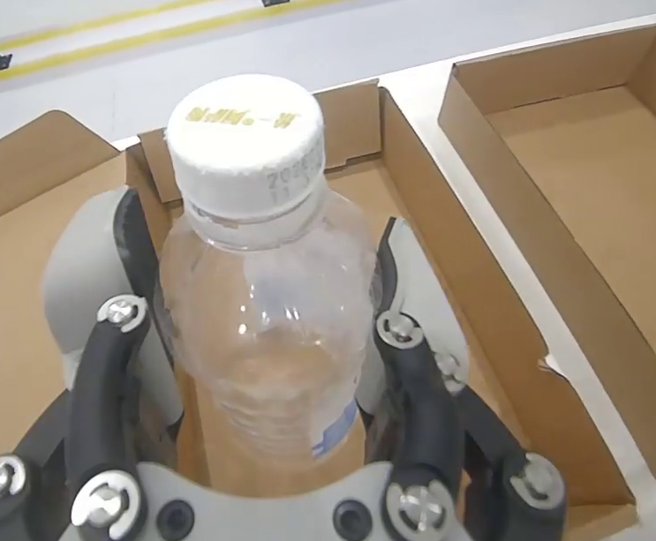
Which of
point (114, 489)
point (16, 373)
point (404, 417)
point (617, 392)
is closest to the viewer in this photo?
point (114, 489)

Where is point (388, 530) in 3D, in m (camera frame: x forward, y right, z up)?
(0.064, 0.008, -0.036)

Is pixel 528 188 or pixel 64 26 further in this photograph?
pixel 64 26

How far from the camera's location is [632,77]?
0.429 m

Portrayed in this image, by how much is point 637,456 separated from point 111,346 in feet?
1.042

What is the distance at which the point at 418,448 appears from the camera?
3.00 inches

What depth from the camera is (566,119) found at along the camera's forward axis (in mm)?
415

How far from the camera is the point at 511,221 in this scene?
344mm

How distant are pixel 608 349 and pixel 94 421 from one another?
0.296 meters

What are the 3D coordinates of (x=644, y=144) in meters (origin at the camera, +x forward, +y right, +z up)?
(0.402, 0.285, 0.114)

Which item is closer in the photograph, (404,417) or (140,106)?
(404,417)

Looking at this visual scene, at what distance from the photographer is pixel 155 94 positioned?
5.338 feet

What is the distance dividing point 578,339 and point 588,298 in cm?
4.0

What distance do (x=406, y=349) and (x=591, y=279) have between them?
8.96 inches

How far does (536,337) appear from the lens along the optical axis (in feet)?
0.826

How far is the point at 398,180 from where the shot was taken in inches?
14.25

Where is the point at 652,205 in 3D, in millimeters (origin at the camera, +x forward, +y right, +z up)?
(370, 264, 54)

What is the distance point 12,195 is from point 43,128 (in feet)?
0.231

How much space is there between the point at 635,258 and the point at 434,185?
0.547ft

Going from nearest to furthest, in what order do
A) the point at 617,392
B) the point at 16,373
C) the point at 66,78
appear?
the point at 16,373
the point at 617,392
the point at 66,78

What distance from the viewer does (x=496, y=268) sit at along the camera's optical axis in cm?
27.0

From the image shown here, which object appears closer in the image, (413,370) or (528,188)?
(413,370)

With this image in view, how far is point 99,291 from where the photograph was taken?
9.8 cm
